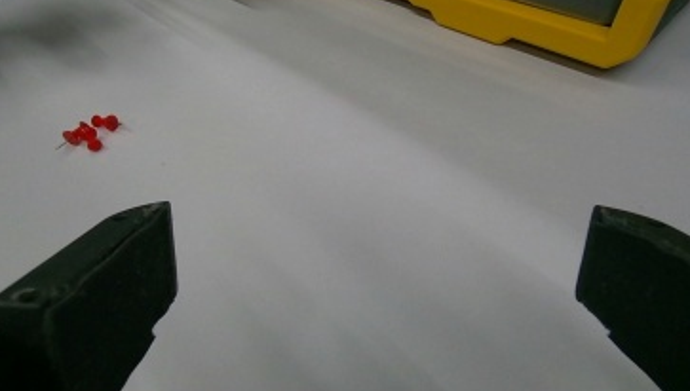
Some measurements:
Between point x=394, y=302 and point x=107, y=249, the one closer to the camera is point x=107, y=249.
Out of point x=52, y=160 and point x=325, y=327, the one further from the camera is point x=52, y=160.
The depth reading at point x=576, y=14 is 242 mm.
